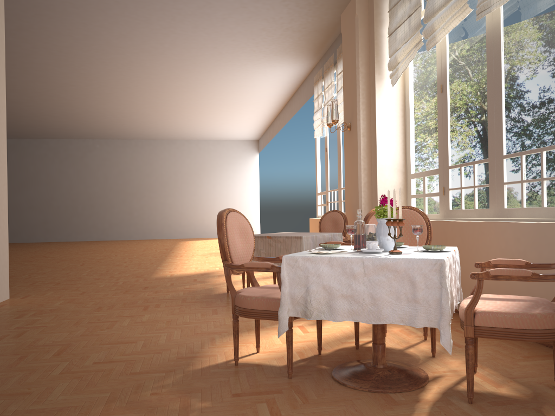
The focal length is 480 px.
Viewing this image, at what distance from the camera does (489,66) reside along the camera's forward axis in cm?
391

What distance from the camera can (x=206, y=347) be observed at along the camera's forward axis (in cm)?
323

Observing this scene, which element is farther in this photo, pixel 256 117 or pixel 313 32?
pixel 256 117

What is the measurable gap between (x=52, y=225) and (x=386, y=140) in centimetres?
1657

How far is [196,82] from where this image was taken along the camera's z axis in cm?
1118

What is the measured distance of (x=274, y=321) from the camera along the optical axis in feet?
13.1

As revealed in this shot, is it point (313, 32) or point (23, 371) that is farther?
point (313, 32)

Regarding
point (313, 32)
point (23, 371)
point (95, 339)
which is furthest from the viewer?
point (313, 32)

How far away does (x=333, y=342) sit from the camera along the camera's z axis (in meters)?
3.31

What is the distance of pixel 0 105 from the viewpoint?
5247mm

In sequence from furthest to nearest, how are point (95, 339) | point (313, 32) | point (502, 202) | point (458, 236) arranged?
point (313, 32) → point (458, 236) → point (502, 202) → point (95, 339)

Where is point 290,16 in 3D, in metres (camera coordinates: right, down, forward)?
(0.21, -3.10, 7.56)

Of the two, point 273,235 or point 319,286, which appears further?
point 273,235

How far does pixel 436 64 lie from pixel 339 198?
3.66 meters

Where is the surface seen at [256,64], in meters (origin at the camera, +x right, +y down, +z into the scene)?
(-0.44, -3.09, 9.90)

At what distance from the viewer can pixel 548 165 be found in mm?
3273

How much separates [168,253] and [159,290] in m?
5.87

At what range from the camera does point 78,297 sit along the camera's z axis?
538 centimetres

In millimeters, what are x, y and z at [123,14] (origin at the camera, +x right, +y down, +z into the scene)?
(-2359, -3056, 7379)

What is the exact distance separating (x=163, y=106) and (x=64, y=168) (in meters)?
7.33

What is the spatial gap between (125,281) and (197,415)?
192 inches

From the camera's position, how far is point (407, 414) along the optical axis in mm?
2097

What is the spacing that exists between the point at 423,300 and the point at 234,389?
1.05 meters
